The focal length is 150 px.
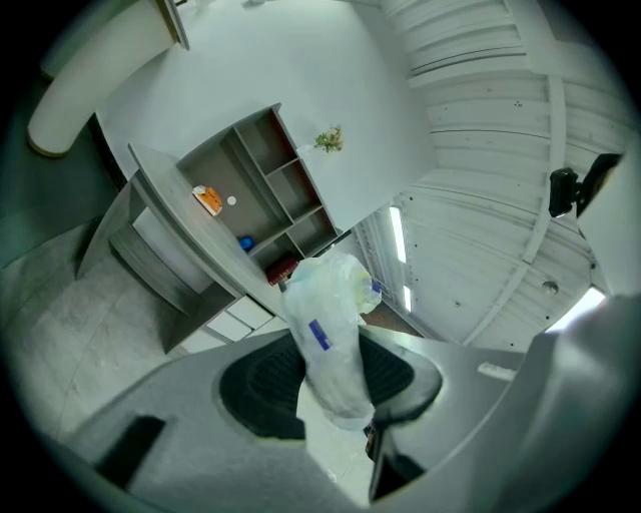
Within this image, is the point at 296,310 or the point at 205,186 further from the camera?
the point at 205,186

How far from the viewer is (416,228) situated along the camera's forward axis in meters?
1.824

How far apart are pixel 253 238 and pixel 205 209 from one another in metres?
0.283

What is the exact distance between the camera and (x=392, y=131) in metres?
0.824

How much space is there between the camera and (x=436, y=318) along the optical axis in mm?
2460

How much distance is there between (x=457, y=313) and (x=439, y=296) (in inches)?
17.02

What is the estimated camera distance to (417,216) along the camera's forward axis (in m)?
1.693

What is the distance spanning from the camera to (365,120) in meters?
0.726

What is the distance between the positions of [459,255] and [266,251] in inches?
80.40

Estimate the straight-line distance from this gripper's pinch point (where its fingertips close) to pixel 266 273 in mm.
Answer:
801

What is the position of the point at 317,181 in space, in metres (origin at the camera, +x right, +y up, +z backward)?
(-0.025, 0.404, -0.789)

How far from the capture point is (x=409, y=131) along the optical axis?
34.34 inches

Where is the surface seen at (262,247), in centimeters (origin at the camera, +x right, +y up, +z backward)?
(-33.3, 3.7, -81.0)

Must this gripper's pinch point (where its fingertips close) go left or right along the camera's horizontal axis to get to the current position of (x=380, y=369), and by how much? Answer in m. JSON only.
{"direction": "right", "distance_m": 0.028}

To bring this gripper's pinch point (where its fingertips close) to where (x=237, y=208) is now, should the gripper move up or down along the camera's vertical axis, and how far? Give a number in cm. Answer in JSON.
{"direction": "up", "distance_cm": 28.0}

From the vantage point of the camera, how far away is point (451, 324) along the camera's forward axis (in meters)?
2.158

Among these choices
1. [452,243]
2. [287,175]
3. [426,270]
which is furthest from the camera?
[426,270]

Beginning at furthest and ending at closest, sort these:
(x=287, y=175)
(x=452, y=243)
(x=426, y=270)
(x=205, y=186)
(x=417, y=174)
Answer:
1. (x=426, y=270)
2. (x=452, y=243)
3. (x=417, y=174)
4. (x=287, y=175)
5. (x=205, y=186)

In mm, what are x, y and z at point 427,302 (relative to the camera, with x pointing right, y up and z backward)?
(1985, -903, -2467)

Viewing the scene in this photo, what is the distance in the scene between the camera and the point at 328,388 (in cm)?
8.8

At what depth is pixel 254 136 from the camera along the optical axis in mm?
572

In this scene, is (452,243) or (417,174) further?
(452,243)

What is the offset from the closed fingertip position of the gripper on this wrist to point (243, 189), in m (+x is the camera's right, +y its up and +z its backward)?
(-0.388, 0.367, -0.539)

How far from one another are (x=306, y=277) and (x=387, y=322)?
4447 millimetres

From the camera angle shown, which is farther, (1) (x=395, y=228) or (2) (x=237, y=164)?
(1) (x=395, y=228)

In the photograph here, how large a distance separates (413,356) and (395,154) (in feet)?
4.104

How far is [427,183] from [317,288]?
1807mm
